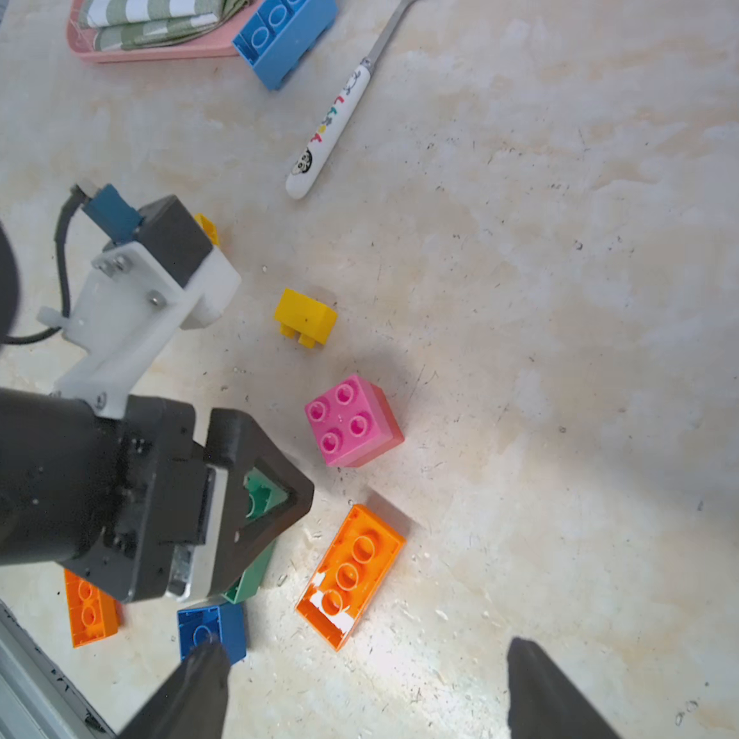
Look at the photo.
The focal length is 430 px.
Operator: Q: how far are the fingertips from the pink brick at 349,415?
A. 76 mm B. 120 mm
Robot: B
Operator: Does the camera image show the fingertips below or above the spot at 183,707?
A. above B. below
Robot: A
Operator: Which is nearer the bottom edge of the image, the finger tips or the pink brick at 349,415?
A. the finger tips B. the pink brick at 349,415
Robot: A
